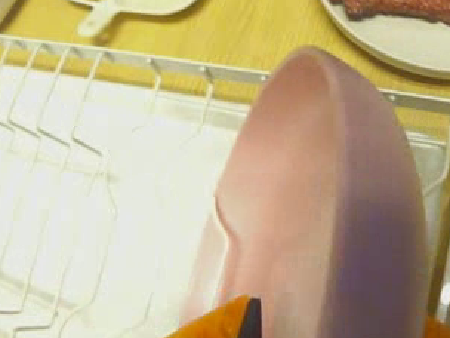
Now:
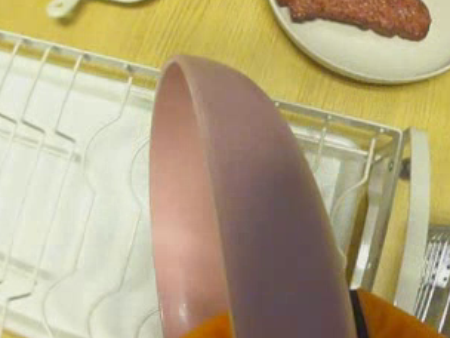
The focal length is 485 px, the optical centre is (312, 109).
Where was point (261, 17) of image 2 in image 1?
[313, 18]
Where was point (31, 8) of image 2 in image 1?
[64, 30]
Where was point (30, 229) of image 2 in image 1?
[55, 262]
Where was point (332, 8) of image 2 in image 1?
out of view
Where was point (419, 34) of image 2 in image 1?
out of view
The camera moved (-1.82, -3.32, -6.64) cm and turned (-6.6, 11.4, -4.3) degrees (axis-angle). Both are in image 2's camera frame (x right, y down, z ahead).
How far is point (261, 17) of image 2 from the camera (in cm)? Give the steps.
Match in image 1: (313, 18)
Lens distortion: too large to triangulate
Depth by eye ≈ 41.2 cm
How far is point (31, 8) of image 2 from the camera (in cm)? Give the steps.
Match in image 1: (64, 30)
Lens distortion: too large to triangulate
Depth by eye ≈ 39.1 cm
